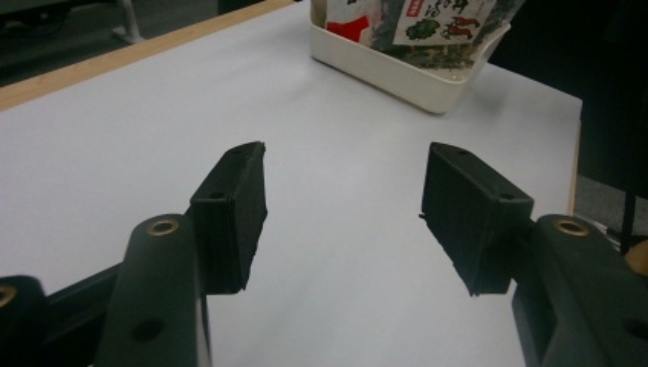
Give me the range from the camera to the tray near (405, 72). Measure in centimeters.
about 39.6 cm
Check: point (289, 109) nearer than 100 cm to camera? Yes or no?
yes
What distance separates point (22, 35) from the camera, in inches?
about 63.5 in
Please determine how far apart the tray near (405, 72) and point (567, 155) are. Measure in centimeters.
about 22.4 cm
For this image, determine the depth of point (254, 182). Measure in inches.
about 3.8 in
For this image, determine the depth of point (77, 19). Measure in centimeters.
about 180.4 cm
